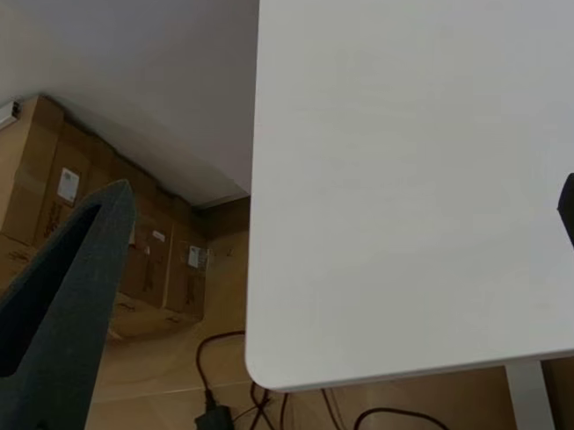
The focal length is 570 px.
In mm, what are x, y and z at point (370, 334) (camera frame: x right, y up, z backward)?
(62, -89, -420)

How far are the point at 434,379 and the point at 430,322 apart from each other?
800 mm

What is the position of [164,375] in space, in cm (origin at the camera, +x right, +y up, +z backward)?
(-31.5, -41.6, -147.8)

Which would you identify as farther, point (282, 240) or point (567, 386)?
point (567, 386)

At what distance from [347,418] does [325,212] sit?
827mm

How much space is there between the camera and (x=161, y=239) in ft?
4.62

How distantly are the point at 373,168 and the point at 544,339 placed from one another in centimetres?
19.7

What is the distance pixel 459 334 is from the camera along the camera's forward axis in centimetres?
38.6

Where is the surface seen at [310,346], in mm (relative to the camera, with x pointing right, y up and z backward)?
(19, -102, -441)

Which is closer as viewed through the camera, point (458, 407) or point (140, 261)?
point (458, 407)

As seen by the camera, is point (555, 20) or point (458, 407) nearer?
point (555, 20)

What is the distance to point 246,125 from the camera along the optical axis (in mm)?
1121

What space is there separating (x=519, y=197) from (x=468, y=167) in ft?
0.16

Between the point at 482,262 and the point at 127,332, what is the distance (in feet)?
4.23

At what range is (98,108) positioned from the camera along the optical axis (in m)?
1.18

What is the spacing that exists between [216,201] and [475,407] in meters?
0.84

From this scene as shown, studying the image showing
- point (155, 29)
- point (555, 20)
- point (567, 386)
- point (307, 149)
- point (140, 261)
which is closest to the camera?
point (555, 20)

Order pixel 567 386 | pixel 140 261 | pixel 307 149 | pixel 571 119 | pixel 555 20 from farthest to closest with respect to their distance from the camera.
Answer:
pixel 140 261
pixel 567 386
pixel 307 149
pixel 555 20
pixel 571 119

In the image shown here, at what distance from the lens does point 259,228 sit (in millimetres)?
519

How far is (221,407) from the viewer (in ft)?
4.39

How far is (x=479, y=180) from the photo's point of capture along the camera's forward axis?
42.7 centimetres

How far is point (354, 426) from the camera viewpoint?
117.3 centimetres

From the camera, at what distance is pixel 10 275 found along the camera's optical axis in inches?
45.69
